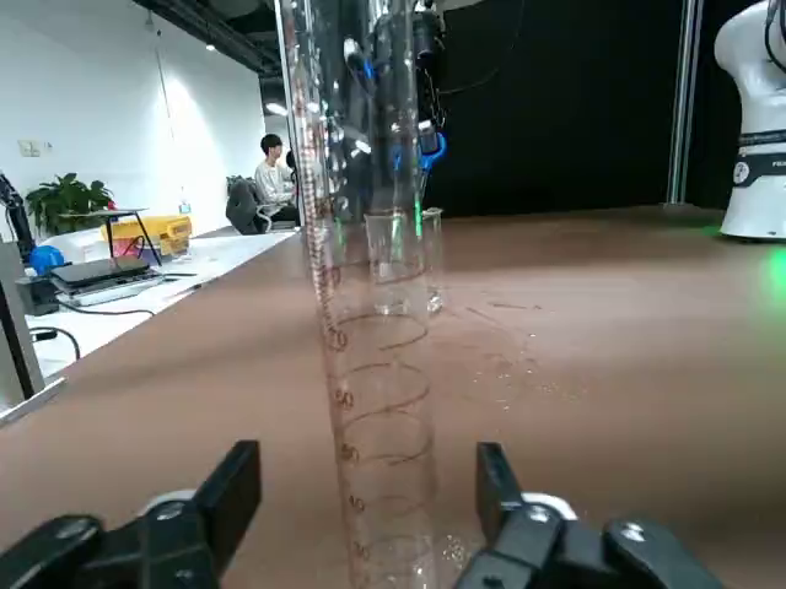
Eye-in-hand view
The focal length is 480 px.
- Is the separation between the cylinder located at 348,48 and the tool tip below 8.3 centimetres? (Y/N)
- N
